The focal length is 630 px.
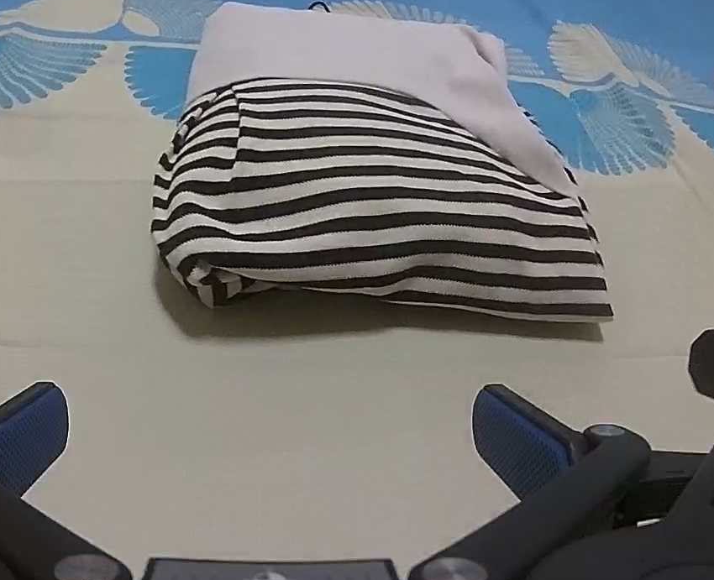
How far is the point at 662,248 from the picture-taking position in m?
0.45

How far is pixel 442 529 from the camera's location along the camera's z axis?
0.28 m

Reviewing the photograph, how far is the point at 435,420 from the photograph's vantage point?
319 mm

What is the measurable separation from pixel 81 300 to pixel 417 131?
0.22 metres

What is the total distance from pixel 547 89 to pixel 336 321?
39.4cm

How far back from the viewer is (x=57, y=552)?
0.202 ft

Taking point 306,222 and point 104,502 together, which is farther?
point 306,222

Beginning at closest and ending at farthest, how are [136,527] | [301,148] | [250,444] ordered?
1. [136,527]
2. [250,444]
3. [301,148]

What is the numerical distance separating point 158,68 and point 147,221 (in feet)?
0.66

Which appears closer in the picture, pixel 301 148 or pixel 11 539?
pixel 11 539

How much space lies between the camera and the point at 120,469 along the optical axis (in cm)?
27.0

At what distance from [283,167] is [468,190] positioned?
104 millimetres

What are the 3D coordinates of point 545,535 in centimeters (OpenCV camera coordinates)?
(2.4, 3.1, 7.3)

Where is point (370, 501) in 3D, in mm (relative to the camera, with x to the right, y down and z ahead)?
(8, 99, 283)

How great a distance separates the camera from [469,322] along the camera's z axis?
1.202ft

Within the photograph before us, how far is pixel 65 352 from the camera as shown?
304 mm

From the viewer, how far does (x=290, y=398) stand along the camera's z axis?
31.2cm

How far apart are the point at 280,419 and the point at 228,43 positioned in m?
0.27

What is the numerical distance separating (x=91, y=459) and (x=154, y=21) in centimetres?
46.3

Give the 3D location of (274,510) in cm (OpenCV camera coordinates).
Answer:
(-3.5, 10.1, 27.2)

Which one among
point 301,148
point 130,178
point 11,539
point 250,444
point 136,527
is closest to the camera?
point 11,539

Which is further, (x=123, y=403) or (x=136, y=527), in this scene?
(x=123, y=403)

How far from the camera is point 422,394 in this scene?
328 millimetres
